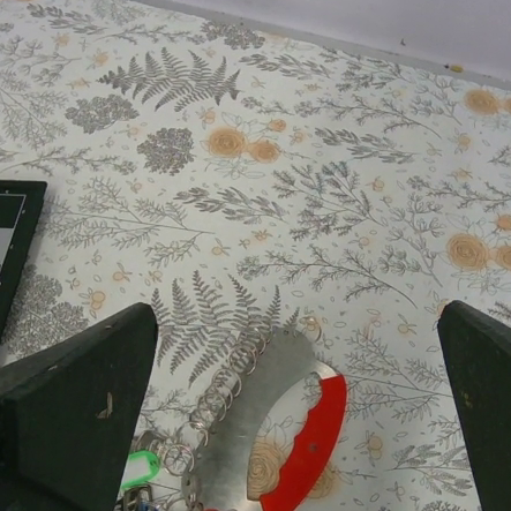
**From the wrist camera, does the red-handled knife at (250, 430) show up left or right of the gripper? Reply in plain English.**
With the gripper as reference, the red-handled knife at (250, 430) sits to the left.

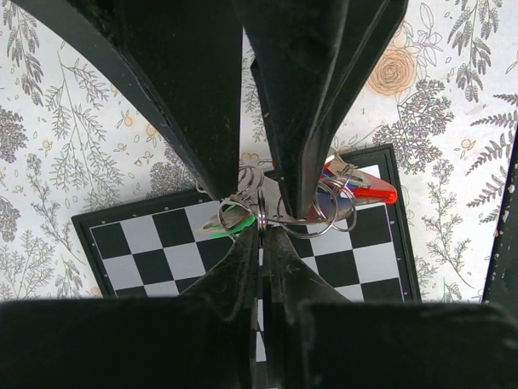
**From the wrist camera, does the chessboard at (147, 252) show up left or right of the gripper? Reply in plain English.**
With the gripper as reference, the chessboard at (147, 252) sits to the left.

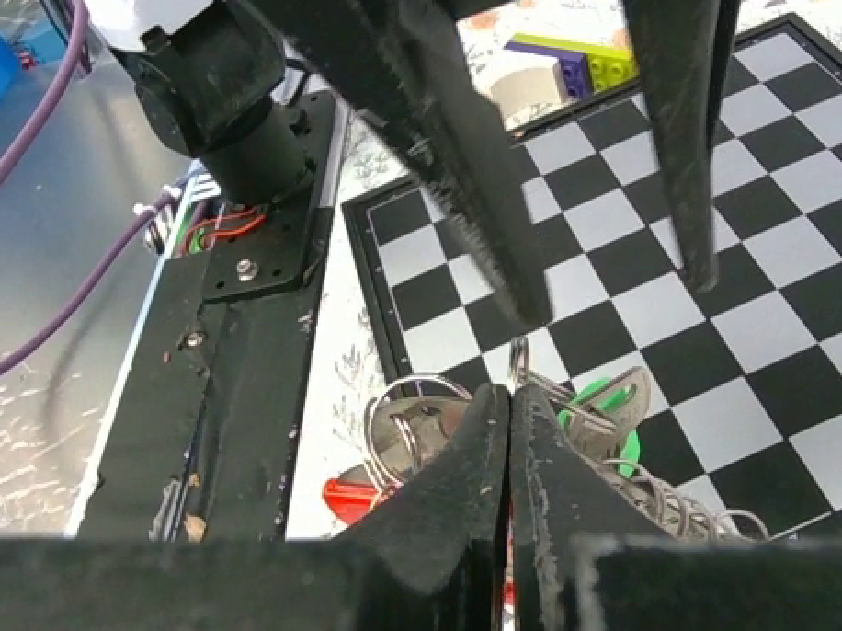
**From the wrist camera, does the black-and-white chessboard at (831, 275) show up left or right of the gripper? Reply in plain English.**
With the gripper as reference, the black-and-white chessboard at (831, 275) sits to the right.

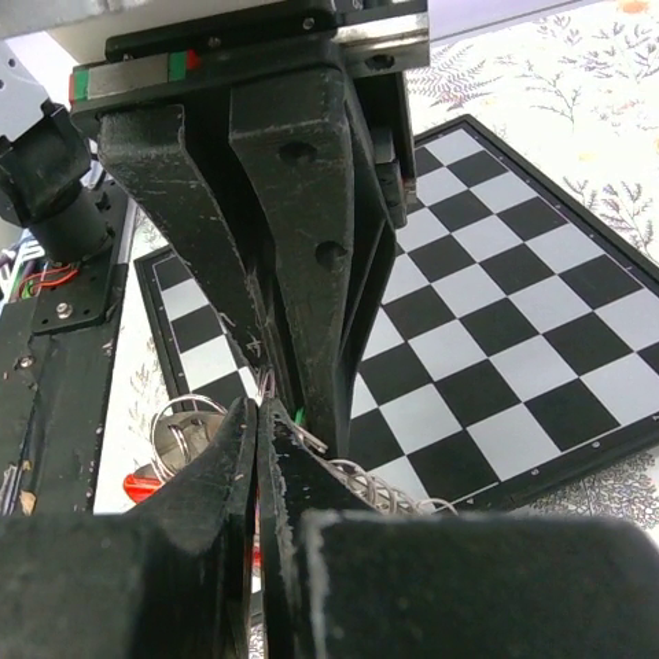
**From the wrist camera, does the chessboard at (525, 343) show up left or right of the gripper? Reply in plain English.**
With the gripper as reference, the chessboard at (525, 343) sits to the right.

